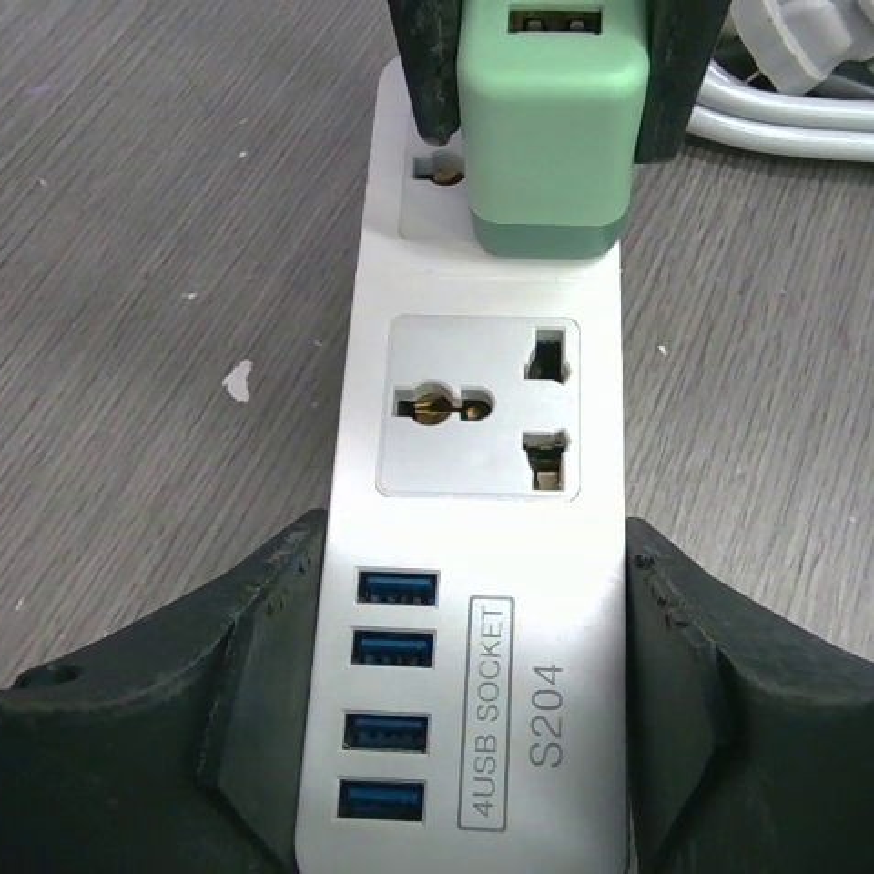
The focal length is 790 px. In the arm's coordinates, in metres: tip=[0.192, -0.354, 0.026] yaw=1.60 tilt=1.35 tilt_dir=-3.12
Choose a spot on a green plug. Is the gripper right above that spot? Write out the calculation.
Green plug: at (554, 55)
Going straight down, the gripper lands at: (468, 536)
Offset right in the picture: about 0.012 m
Offset up in the picture: about 0.039 m
Picture right, in the arm's axes = (cos(yaw), sin(yaw)) = (cos(1.60), sin(1.60)) = (-0.029, 1.000)
Picture up, in the arm's axes = (-sin(yaw), cos(yaw)) = (-1.000, -0.029)
Move = offset right * picture right + offset up * picture up = 0.012 * (-0.029, 1.000) + 0.039 * (-1.000, -0.029) = (-0.039, 0.011) m
Goal = tip + move = (0.192, -0.354) + (-0.039, 0.011) = (0.153, -0.343) m
Length of the move = sqrt((-0.039)^2 + 0.011^2) = 0.041 m
Lined up (within 0.02 m)? 0.041 >= 0.02, so no
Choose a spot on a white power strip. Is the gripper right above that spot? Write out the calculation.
White power strip: at (463, 765)
Going straight down, the gripper lands at: (468, 536)
Offset right in the picture: about 0.000 m
Offset up in the picture: about -0.042 m
Picture right, in the arm's axes = (cos(yaw), sin(yaw)) = (cos(1.60), sin(1.60)) = (-0.029, 1.000)
Picture up, in the arm's axes = (-sin(yaw), cos(yaw)) = (-1.000, -0.029)
Move = offset right * picture right + offset up * picture up = 0.000 * (-0.029, 1.000) + (-0.042) * (-1.000, -0.029) = (0.042, 0.001) m
Goal = tip + move = (0.192, -0.354) + (0.042, 0.001) = (0.234, -0.353) m
Length of the move = sqrt(0.042^2 + 0.001^2) = 0.042 m
Lined up (within 0.02 m)? 0.042 >= 0.02, so no
